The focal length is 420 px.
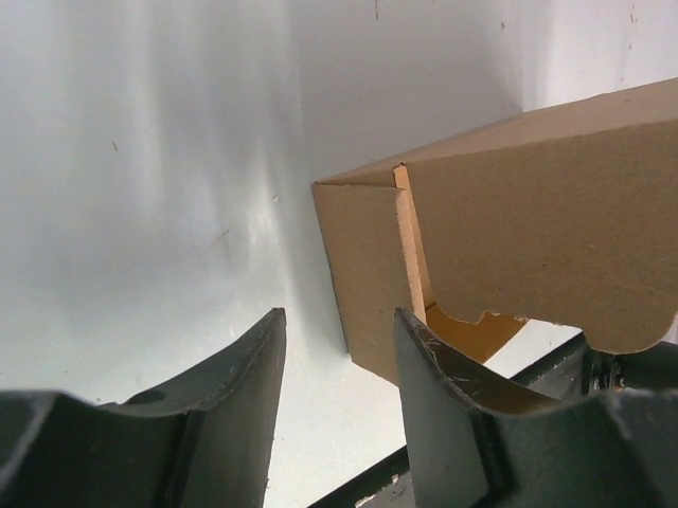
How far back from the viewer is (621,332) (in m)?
0.11

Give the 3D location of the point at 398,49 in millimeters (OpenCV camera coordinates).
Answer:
(27, -98, 188)

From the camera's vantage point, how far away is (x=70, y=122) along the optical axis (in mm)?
113

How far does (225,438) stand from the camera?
0.07 metres

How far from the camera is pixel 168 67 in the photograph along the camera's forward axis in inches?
5.01

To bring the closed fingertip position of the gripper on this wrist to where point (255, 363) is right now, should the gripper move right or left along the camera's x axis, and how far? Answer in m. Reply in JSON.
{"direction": "left", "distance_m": 0.018}

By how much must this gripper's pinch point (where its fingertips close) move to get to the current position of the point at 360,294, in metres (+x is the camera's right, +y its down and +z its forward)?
(0.010, -0.004, 0.022)

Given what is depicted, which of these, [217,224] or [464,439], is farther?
[217,224]

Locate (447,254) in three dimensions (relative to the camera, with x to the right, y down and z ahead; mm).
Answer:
(35, -2, 135)

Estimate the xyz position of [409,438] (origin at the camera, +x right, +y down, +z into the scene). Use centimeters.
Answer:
(1.9, 5.0, 11.7)

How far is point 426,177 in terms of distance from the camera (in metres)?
0.13

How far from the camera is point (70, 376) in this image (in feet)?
0.41

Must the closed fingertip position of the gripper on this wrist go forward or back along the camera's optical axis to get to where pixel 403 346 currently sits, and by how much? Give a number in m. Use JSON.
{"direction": "back", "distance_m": 0.024}

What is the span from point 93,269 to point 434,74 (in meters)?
0.18

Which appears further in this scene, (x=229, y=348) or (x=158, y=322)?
(x=158, y=322)

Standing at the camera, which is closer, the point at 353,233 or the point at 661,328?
the point at 661,328

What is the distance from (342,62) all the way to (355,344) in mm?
123

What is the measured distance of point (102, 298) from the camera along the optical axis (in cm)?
12.7

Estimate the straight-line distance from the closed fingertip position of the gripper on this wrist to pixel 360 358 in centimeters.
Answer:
5.1

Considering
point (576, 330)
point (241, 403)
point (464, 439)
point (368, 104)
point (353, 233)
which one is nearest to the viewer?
point (464, 439)

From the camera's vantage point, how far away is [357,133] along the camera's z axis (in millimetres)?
182

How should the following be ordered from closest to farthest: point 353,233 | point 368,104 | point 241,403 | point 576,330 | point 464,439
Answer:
point 464,439
point 241,403
point 353,233
point 368,104
point 576,330

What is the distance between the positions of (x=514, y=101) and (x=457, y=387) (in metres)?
0.23

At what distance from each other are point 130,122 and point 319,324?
0.11 meters

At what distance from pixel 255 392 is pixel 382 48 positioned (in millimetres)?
157

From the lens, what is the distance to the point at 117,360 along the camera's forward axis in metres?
0.13
